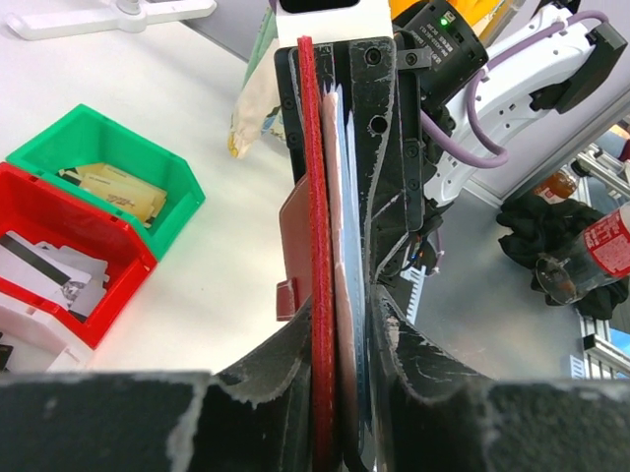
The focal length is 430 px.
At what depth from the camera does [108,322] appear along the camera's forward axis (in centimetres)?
46.8

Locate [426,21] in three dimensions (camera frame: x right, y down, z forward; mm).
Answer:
(73, -140, 270)

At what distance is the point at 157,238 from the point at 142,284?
5.9 cm

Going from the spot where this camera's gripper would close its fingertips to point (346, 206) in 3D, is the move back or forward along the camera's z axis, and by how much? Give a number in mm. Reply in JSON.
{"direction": "back", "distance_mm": 41}

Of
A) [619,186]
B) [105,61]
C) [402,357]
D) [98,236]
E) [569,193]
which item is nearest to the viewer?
[402,357]

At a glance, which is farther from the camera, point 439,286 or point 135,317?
point 439,286

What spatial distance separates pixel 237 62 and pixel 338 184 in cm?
80.9

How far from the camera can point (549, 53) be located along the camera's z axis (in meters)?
0.374

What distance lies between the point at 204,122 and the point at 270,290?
31.0cm

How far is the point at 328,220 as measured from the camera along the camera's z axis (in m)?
0.106

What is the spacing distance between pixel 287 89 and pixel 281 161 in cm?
52.6

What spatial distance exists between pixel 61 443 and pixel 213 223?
0.596 meters

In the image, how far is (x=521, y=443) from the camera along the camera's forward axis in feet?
0.097

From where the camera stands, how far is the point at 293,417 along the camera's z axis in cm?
7.0

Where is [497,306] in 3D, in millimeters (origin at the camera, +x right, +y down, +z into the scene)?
(338, 130, 758)

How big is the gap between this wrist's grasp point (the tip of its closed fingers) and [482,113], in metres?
0.305

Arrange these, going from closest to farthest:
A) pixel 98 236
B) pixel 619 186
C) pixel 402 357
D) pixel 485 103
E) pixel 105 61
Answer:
pixel 402 357 < pixel 485 103 < pixel 98 236 < pixel 105 61 < pixel 619 186

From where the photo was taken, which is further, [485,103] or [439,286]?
[439,286]

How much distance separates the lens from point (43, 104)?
0.614m

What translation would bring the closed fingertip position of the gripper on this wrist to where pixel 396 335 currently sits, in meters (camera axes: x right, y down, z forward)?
(0.006, 0.003, -0.055)

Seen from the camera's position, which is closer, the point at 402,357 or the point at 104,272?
the point at 402,357

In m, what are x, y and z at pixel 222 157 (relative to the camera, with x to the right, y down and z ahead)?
(-0.144, -0.124, 0.688)

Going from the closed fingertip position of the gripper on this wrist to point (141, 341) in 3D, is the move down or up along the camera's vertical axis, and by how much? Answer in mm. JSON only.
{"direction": "down", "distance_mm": 100}

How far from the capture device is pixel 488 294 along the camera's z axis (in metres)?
0.766

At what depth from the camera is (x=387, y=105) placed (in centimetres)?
19.0

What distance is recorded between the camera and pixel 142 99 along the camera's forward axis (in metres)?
0.688

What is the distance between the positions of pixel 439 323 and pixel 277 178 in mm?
357
